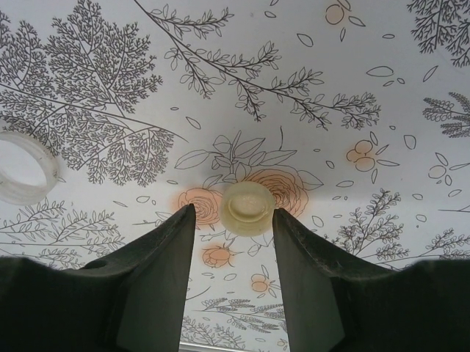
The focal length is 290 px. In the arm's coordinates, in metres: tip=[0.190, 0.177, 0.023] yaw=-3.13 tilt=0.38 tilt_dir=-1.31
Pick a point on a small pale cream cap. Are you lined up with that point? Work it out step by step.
Small pale cream cap: at (248, 207)
Going straight down, the gripper lands at: (234, 205)
Offset right in the picture ~ 0.008 m
Offset up in the picture ~ -0.001 m
Picture right, in the arm's axes = (cos(yaw), sin(yaw)) = (cos(-3.13), sin(-3.13)) = (-1.000, -0.012)
Picture up, in the arm's axes = (-sin(yaw), cos(yaw)) = (0.012, -1.000)
Move = offset right * picture right + offset up * picture up = 0.008 * (-1.000, -0.012) + (-0.001) * (0.012, -1.000) = (-0.008, 0.001) m
New position = tip + move = (0.190, 0.177) + (-0.008, 0.001) = (0.182, 0.178) m
Length of the move = sqrt((-0.008)**2 + 0.001**2) = 0.008 m
Lined up (within 0.02 m)? 0.008 < 0.02, so yes
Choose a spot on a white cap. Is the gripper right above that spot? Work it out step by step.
White cap: at (23, 166)
Going straight down, the gripper lands at: (234, 205)
Offset right in the picture ~ -0.119 m
Offset up in the picture ~ 0.015 m
Picture right, in the arm's axes = (cos(yaw), sin(yaw)) = (cos(-3.13), sin(-3.13)) = (-1.000, -0.012)
Picture up, in the arm's axes = (-sin(yaw), cos(yaw)) = (0.012, -1.000)
Move = offset right * picture right + offset up * picture up = -0.119 * (-1.000, -0.012) + 0.015 * (0.012, -1.000) = (0.119, -0.014) m
New position = tip + move = (0.190, 0.177) + (0.119, -0.014) = (0.309, 0.163) m
Length of the move = sqrt(0.119**2 + (-0.014)**2) = 0.120 m
Lined up (within 0.02 m)? 0.120 >= 0.02, so no
